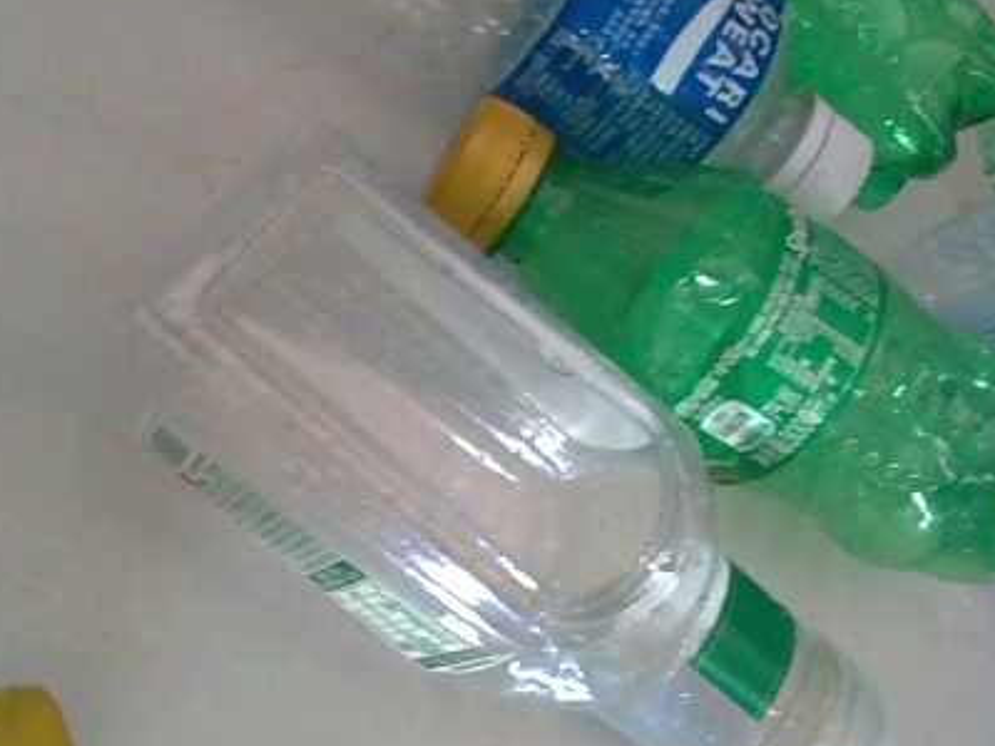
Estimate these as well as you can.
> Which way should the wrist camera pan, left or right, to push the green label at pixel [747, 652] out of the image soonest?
left
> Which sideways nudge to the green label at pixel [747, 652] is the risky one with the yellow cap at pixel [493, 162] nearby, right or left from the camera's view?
left
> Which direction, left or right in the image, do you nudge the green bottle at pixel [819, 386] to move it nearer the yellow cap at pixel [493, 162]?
left
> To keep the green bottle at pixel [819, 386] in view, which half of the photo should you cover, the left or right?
left
